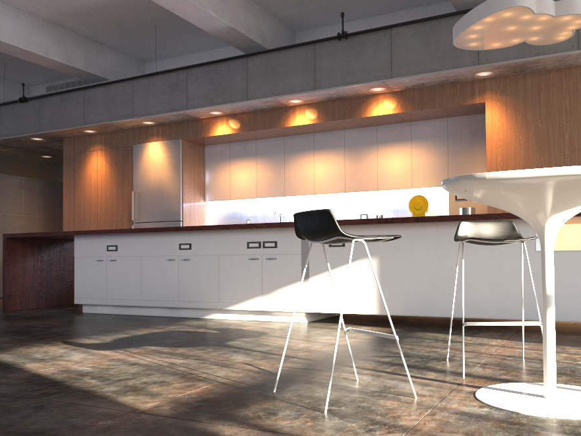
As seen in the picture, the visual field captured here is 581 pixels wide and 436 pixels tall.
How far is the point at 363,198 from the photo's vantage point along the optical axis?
8376 millimetres

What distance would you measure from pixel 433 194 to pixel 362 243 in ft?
9.80

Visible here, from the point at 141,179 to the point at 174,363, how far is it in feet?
20.3

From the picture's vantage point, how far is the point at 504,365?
10.7 feet

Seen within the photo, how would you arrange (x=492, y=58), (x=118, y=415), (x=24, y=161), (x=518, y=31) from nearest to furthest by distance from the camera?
(x=118, y=415) < (x=518, y=31) < (x=492, y=58) < (x=24, y=161)

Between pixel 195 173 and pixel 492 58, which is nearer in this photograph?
pixel 492 58

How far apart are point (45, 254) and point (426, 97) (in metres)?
5.37

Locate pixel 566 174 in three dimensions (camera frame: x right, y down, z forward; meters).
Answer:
(1.01, -0.16, 2.12)

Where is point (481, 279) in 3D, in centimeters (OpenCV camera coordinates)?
(157, 51, 475)

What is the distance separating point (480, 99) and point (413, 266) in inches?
113

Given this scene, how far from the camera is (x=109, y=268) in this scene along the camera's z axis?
22.0 ft

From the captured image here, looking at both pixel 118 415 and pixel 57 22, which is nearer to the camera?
pixel 118 415

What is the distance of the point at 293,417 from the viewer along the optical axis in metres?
2.24

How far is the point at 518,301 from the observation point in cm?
461

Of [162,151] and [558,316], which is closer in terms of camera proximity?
[558,316]

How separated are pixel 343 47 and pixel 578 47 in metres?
2.65

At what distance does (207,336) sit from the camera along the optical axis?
4647 millimetres

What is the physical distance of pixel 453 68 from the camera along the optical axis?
21.6ft

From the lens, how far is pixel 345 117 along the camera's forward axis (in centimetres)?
773

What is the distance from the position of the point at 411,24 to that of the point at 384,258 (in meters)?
3.09

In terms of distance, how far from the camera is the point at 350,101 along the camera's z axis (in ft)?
25.3

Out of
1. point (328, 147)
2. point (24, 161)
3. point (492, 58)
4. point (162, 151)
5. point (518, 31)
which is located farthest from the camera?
point (24, 161)

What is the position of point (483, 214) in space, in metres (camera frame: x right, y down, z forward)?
(1.55, -0.03, 4.66)
